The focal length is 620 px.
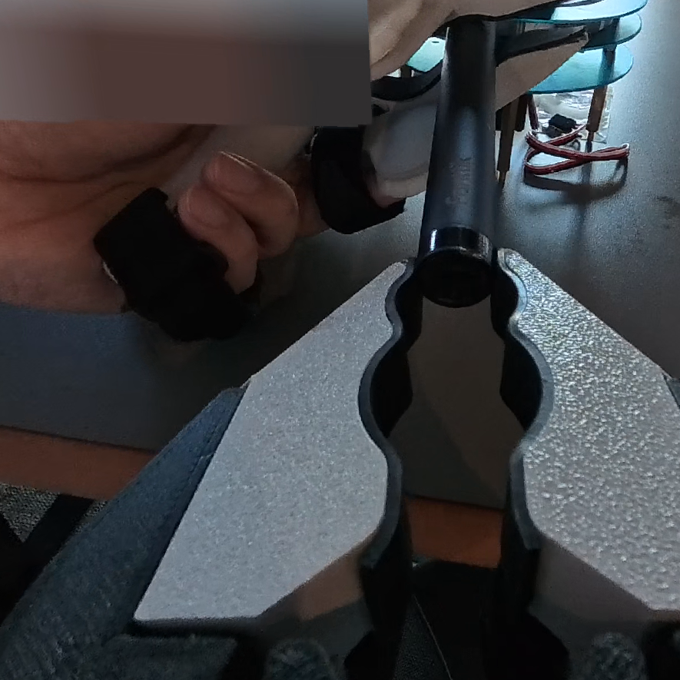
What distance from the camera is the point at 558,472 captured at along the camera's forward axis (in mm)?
76

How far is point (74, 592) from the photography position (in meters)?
0.07

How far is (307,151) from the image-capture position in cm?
21.9

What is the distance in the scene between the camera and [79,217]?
183 millimetres

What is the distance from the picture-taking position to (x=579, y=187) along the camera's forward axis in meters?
0.28

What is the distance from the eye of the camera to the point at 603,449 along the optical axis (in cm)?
7.8
